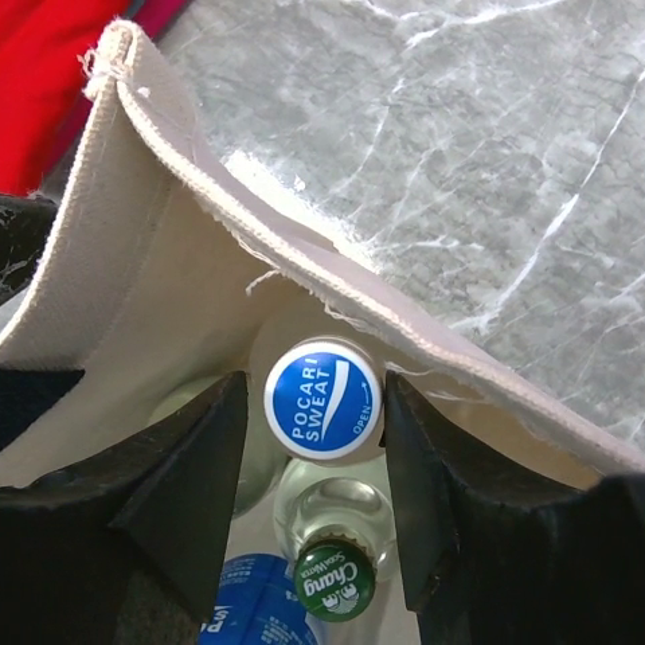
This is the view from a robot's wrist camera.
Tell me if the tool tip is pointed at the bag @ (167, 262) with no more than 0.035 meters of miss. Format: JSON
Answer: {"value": false}
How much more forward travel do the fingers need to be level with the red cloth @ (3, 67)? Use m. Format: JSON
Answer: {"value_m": 0.226}
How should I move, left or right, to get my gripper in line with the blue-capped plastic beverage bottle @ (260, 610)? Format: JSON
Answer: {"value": "left"}
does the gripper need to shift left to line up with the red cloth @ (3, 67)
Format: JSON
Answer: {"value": true}
